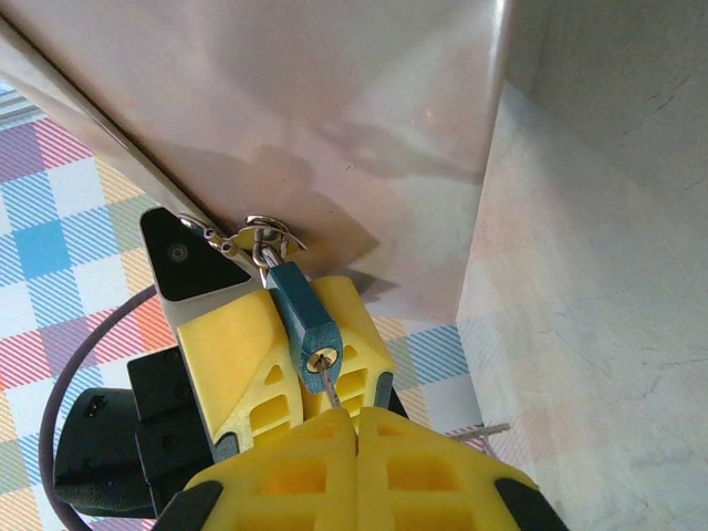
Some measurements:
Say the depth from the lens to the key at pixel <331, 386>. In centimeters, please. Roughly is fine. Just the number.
11
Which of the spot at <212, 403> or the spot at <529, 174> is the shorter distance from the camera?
spot at <212, 403>
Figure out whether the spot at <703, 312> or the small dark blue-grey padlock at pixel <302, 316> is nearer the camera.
small dark blue-grey padlock at pixel <302, 316>
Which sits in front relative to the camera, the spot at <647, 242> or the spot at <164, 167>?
spot at <164, 167>
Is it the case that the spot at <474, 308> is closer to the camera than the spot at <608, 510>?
nope
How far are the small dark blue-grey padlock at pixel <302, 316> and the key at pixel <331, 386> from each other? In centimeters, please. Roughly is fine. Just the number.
2
